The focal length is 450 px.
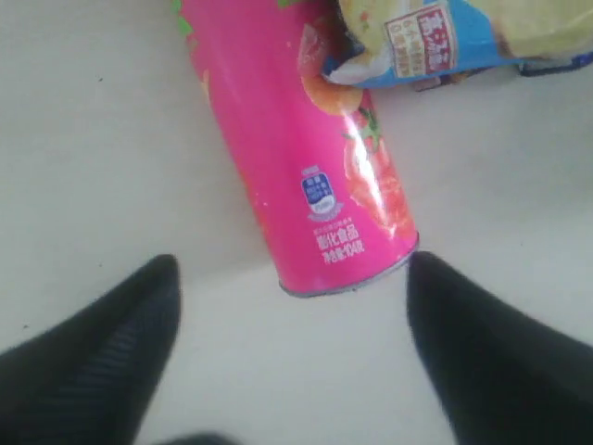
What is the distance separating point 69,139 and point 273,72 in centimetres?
11.3

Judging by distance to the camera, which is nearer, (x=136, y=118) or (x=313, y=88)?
(x=313, y=88)

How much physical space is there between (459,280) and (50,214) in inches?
7.42

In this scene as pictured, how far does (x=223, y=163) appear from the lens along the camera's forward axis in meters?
0.223

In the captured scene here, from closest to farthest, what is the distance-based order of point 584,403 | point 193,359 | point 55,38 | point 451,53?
point 584,403 → point 451,53 → point 55,38 → point 193,359

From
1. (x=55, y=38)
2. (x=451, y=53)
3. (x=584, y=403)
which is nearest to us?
(x=584, y=403)

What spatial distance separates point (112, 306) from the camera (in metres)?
0.101

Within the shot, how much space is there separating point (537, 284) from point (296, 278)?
150mm

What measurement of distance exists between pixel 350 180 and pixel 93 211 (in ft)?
0.421

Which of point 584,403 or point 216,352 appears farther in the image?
point 216,352

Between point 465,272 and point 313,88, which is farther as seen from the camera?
point 465,272

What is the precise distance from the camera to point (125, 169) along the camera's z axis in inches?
8.60

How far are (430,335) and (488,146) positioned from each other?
151 mm

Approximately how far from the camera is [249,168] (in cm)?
17.4

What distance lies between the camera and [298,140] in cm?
16.2

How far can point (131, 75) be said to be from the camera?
215mm

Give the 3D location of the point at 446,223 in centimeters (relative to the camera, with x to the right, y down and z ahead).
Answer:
(8.0, 1.2, 24.0)

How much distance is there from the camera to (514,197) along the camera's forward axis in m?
0.244

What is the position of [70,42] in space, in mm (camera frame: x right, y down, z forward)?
(-102, -73, 211)

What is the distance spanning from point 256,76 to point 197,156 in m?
0.073

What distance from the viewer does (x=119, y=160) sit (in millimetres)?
218

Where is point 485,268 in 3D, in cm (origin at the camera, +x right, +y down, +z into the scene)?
(10.2, 3.6, 24.6)

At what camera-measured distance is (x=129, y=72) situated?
0.214 m
